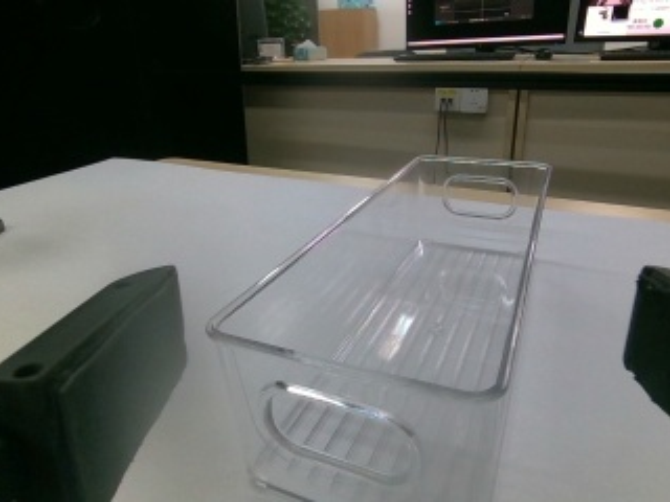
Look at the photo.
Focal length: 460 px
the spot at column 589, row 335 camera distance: 10.0 inches
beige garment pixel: No beige garment visible
